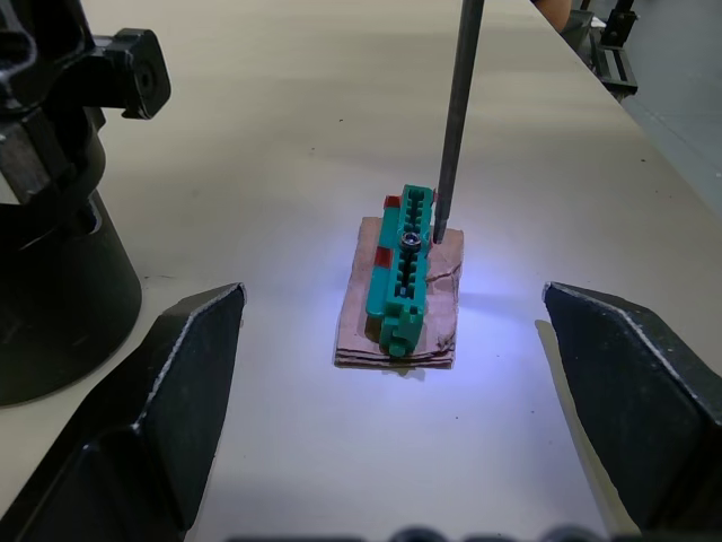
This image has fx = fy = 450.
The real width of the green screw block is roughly 12 mm.
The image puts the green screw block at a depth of 93 mm.
